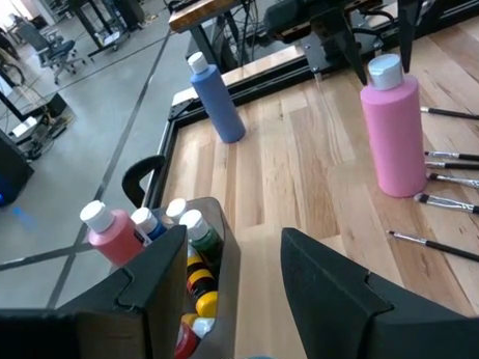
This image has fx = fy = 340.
Would sliding the small pink paint bottle at x=116, y=239 rightward in the image start closing the horizontal gap to the white cap at x=384, y=66?
Answer:
Yes
From the camera's perspective, is 'to the right of the small pink paint bottle at x=116, y=239' a wrong description of where the white cap at x=384, y=66 is?
Answer:
No
